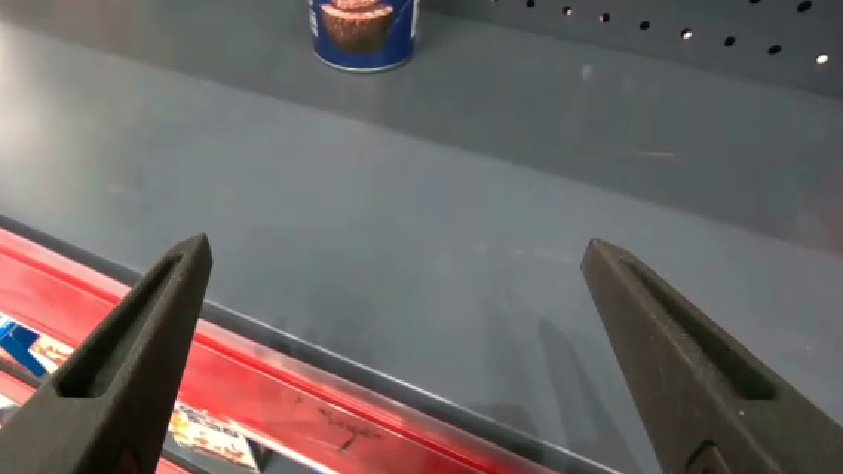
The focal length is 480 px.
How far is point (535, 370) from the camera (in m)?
0.18
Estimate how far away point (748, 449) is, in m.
0.07
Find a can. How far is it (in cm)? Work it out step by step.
Position in the image: (362, 28)
Edges: (313, 36), (414, 36)
Size in pixels = 414 − 313 = 101 px
Actual size ≈ 6.2 cm
Distance = focal length × actual size ÷ size in pixels = 480 × 6.2 ÷ 101 = 29.5 cm
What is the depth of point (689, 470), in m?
0.08
